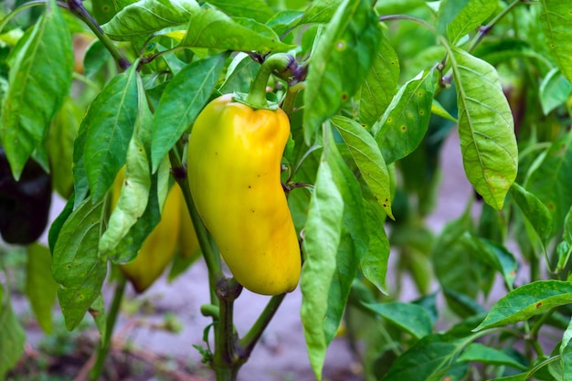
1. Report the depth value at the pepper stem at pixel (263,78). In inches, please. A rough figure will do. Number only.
26
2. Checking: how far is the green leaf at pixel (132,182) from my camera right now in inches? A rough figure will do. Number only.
25
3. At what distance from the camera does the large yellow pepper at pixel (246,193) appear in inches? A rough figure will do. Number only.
26
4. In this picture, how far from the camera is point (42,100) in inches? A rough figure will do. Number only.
24
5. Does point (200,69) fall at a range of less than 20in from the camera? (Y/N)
N
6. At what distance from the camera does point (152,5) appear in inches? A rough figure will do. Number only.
26
